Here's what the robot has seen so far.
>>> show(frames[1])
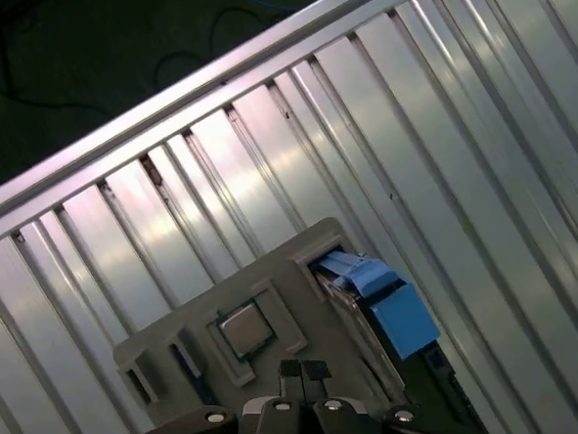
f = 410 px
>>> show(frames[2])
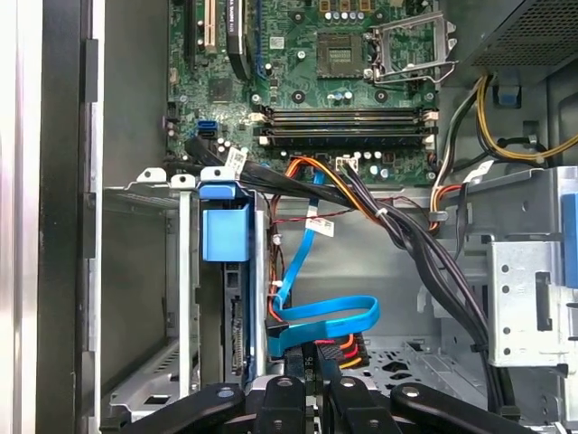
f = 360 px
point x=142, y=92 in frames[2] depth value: 10.7in
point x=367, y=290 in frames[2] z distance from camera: 13.2in
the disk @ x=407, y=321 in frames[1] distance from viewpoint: 6.8in
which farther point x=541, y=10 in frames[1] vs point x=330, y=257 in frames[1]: point x=541, y=10 in frames[1]
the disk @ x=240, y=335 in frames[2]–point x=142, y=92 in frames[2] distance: 7.9in
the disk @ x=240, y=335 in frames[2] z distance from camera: 7.4in
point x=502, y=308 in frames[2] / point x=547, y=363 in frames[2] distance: 1.4in
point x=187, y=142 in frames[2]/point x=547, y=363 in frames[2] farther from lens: point x=187, y=142 in frames[2]
